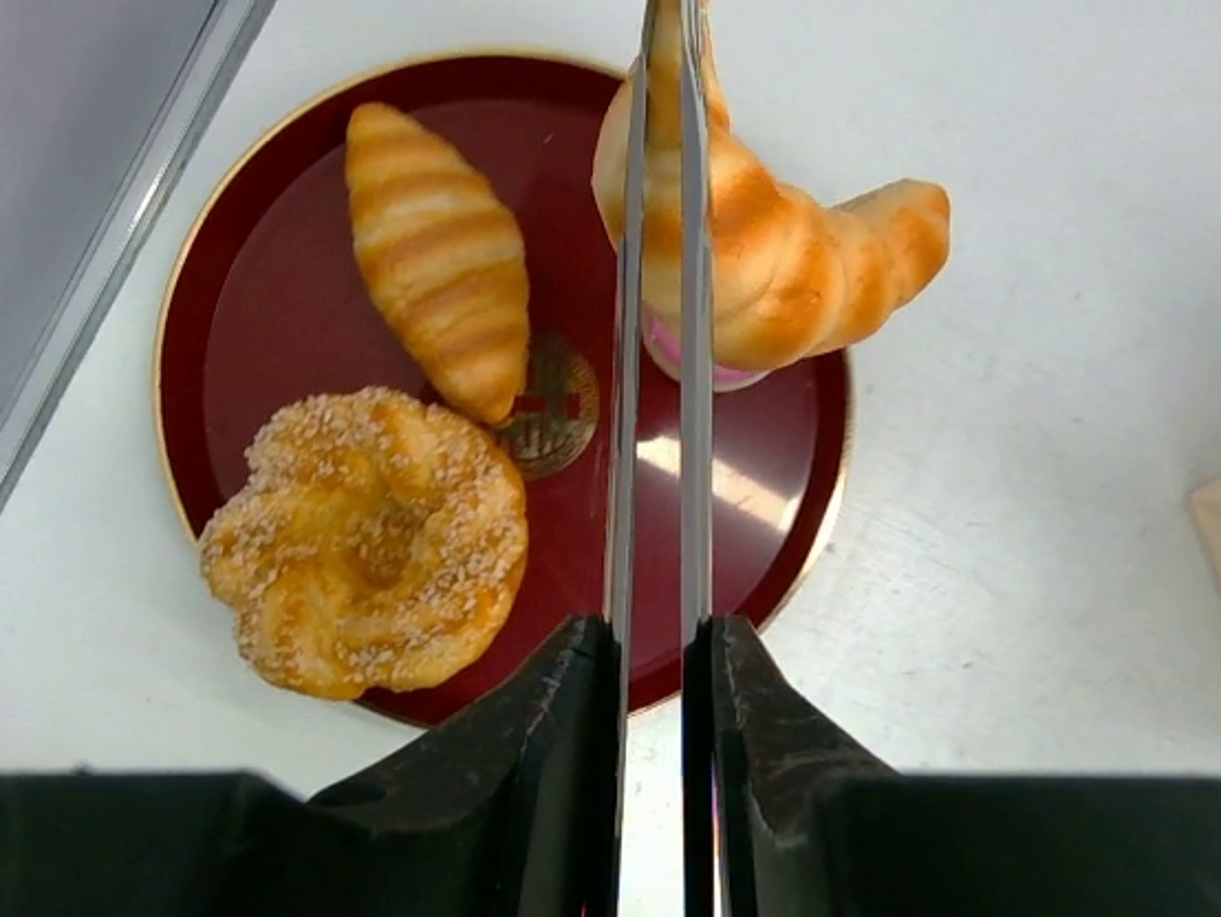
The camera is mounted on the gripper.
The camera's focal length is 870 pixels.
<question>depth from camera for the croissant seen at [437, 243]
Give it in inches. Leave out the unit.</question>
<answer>13.6</answer>
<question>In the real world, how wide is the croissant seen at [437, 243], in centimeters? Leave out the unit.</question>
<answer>6.7</answer>
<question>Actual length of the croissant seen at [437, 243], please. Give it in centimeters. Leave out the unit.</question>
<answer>12.2</answer>
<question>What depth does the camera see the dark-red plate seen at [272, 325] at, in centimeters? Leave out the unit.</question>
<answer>38.3</answer>
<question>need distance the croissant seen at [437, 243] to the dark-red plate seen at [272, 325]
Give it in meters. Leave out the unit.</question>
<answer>0.095</answer>
